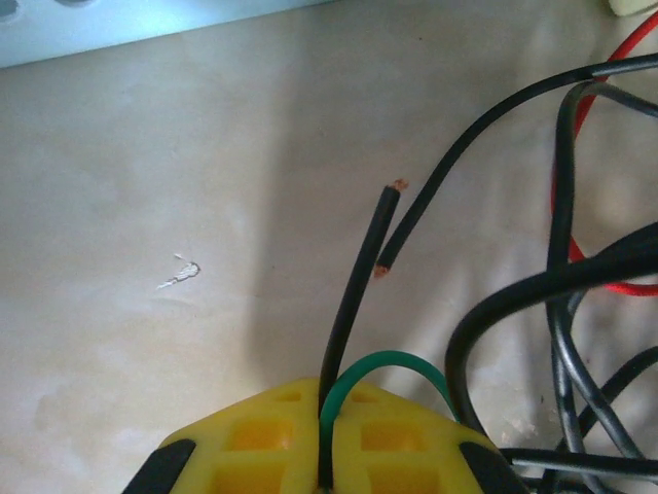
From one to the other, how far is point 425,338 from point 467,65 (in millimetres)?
75

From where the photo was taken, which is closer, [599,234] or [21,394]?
[21,394]

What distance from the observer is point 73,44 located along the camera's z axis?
0.300 feet

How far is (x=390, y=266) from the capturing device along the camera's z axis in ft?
0.330

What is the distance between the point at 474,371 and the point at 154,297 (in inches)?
3.11

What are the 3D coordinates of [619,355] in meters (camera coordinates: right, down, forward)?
(0.078, 0.028, 0.105)

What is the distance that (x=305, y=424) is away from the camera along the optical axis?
70mm

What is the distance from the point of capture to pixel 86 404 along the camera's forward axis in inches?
3.46

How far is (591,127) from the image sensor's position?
0.113 meters

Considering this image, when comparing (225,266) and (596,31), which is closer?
(225,266)

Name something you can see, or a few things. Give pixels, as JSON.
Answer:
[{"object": "black wire", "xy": [354, 298]}, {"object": "green wire", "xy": [386, 357]}]

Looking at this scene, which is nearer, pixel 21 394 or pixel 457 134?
pixel 21 394

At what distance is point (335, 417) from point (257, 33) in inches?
3.68

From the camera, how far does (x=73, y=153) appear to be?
0.094m

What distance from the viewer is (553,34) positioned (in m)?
0.115

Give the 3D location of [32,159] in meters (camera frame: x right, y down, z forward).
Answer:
(-0.067, -0.021, 0.093)

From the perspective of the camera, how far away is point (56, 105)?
95mm

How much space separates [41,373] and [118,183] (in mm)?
45
